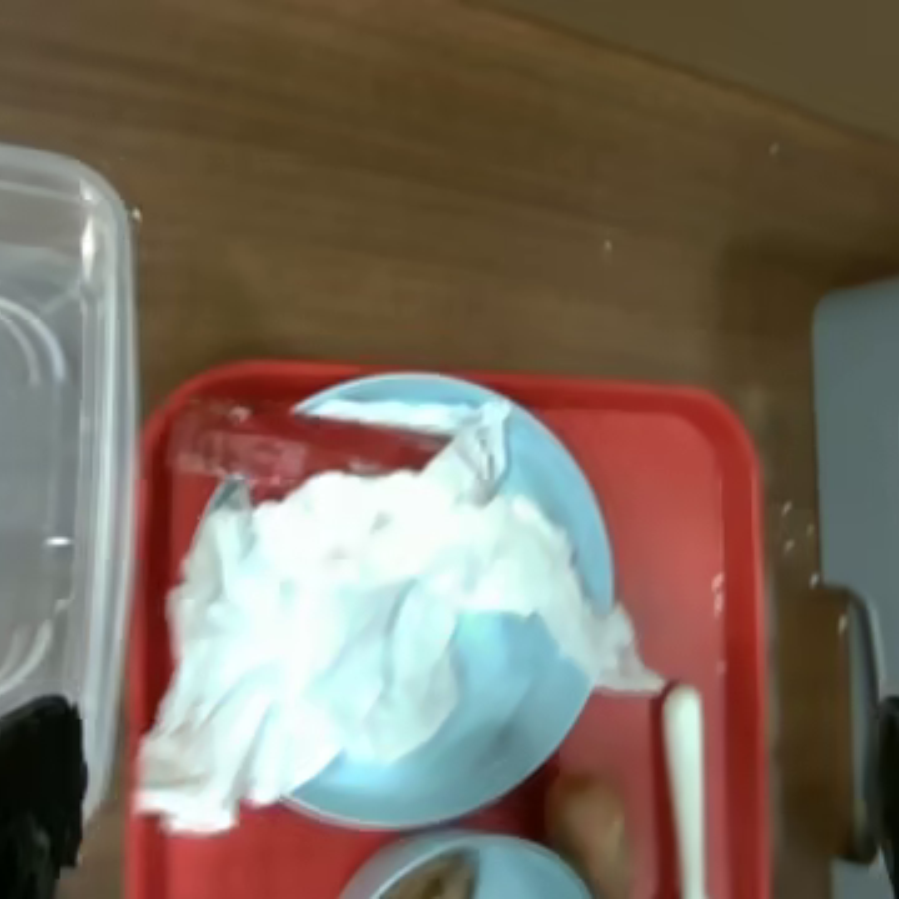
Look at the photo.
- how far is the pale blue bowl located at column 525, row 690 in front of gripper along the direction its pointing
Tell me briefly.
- Approximately 8.4 in.
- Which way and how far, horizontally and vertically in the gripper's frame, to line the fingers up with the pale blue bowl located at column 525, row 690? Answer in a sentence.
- To center the pale blue bowl located at column 525, row 690 on the tool axis, the gripper moves 0.8 in right and 7.4 in down.
